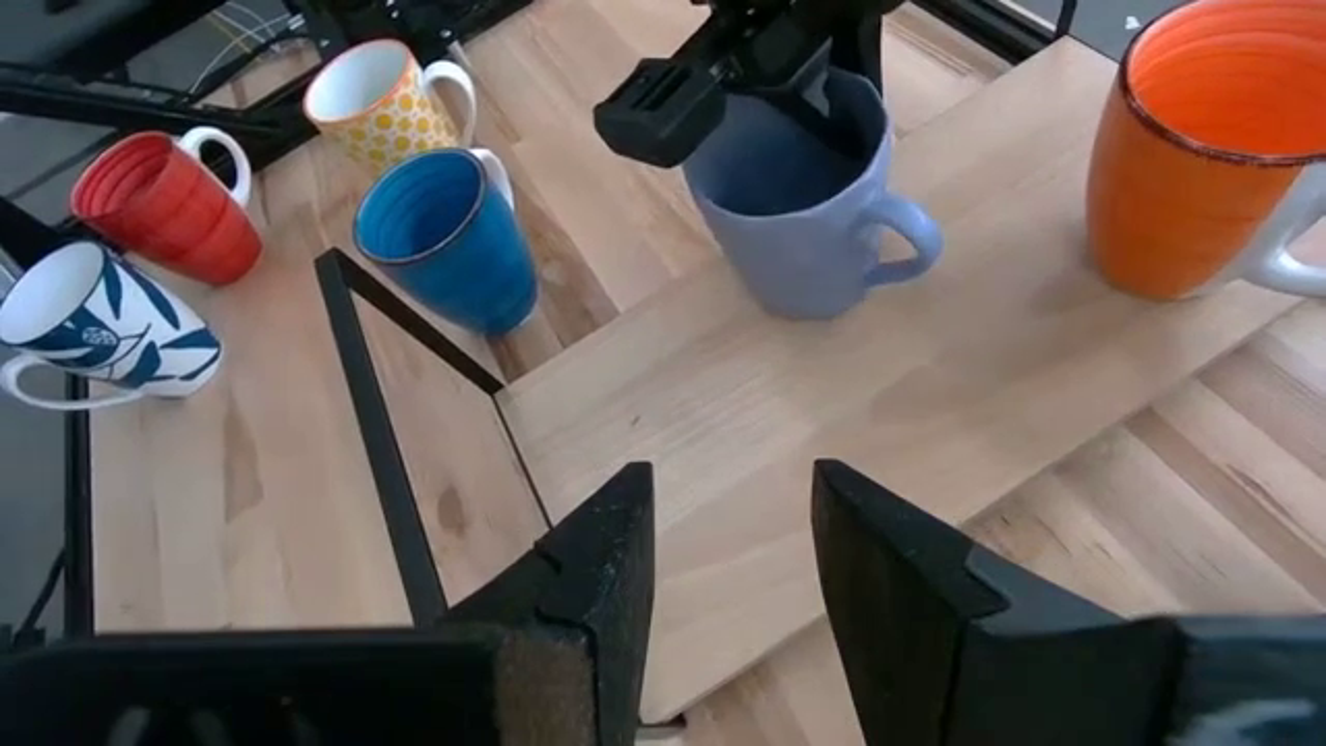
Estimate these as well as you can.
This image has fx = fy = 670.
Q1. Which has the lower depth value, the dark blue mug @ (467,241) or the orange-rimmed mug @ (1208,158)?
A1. The orange-rimmed mug

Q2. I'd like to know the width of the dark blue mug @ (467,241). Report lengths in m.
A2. 0.087 m

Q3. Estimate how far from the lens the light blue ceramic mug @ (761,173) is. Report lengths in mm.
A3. 314 mm

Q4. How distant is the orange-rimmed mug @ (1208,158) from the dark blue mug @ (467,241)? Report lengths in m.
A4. 0.335 m

